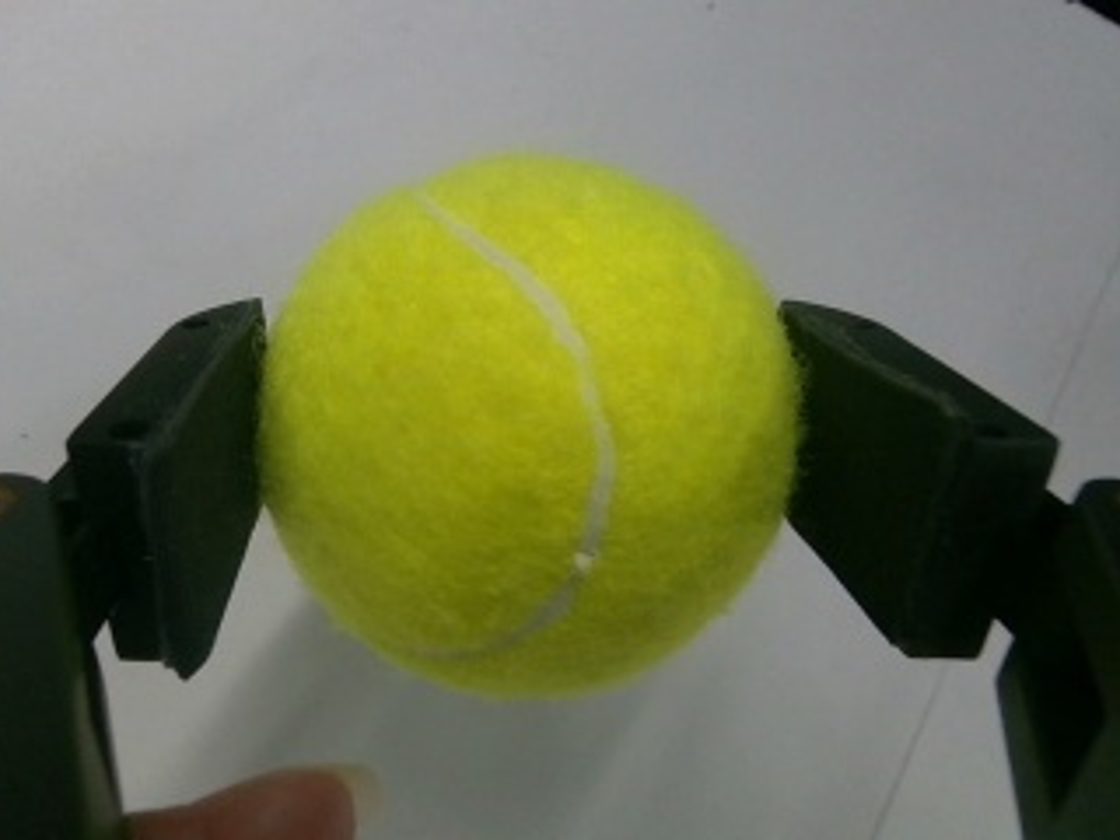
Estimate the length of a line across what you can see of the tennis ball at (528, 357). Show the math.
Physical size ≈ 5.3 cm
Opposite edges: (528, 155), (528, 694)
Size in pixels = 694 − 155 = 539 px
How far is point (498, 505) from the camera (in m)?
0.06
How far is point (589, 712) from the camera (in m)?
0.15
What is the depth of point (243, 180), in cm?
19.5
